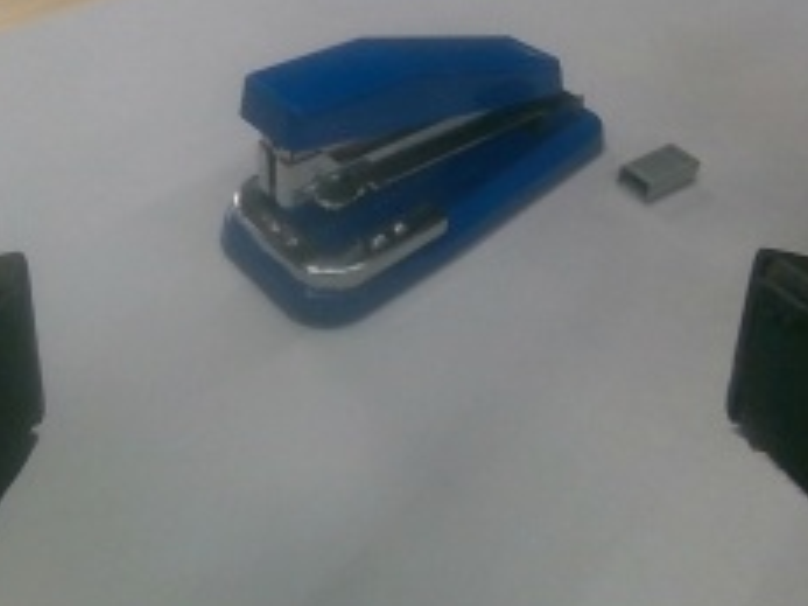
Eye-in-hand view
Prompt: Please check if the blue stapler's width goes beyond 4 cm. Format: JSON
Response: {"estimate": true}

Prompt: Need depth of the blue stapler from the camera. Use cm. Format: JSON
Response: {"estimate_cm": 22.6}

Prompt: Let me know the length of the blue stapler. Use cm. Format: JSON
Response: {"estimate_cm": 11.4}

